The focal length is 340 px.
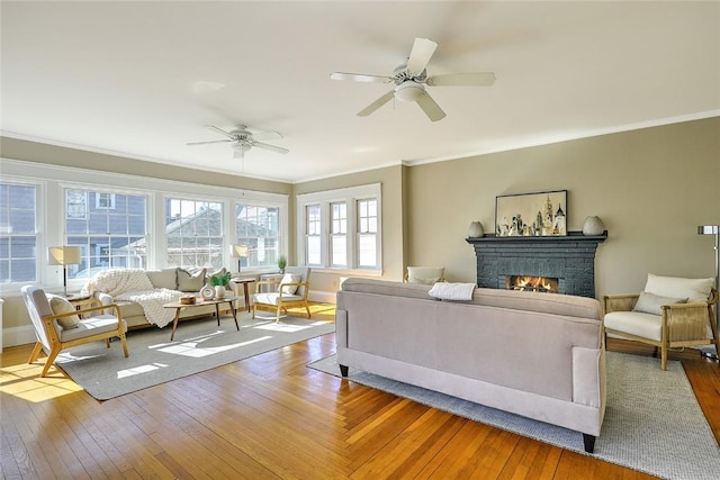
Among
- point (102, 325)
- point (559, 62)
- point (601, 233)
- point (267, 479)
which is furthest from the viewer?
point (601, 233)

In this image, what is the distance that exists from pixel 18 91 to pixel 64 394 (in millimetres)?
2861

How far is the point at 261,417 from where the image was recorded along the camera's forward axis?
255cm

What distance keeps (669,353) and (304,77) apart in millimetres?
4868

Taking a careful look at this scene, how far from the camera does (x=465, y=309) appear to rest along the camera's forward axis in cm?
249

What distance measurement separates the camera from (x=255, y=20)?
7.50ft

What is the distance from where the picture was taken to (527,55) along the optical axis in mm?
2748

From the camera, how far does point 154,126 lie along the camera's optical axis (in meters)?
4.30

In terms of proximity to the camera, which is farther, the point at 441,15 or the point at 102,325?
the point at 102,325

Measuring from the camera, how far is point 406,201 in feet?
21.3

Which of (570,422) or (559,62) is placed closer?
(570,422)

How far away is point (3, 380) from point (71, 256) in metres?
1.67

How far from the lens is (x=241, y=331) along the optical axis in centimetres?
504

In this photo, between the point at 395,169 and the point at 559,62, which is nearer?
the point at 559,62

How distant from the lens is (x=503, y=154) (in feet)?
17.9

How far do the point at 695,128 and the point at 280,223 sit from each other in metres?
7.09

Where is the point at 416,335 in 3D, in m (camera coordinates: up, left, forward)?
(-0.76, -0.45, 2.74)

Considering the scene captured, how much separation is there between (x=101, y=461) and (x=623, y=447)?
3.15 meters

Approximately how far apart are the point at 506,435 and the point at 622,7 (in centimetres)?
287

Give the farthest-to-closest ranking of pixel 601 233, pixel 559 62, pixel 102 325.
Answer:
1. pixel 601 233
2. pixel 102 325
3. pixel 559 62

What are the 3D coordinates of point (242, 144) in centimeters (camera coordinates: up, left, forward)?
(123, 151, 441)

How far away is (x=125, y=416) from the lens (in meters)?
2.56

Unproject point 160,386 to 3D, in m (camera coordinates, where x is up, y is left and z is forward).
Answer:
(-1.32, 1.80, 3.10)
